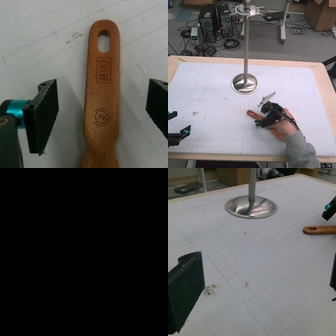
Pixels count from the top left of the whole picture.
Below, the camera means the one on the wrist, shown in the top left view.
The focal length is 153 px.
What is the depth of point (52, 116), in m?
0.084
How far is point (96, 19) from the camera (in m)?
0.132
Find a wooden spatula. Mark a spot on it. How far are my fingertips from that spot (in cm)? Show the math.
Where the fingertips would meet: pixel (98, 92), depth ≈ 11.2 cm
Wooden spatula: pixel (101, 101), depth ≈ 10.6 cm
Forward = object depth - fingertip depth = 10.6 - 11.2 = -0.6 cm
Right of the fingertips ≈ 0.2 cm
Down from the fingertips ≈ 0.6 cm
Straight-line distance = sqrt(forward^2 + right^2 + down^2) = sqrt((-0.6)^2 + 0.2^2 + 0.6^2) = 0.9 cm
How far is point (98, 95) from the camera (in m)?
0.107
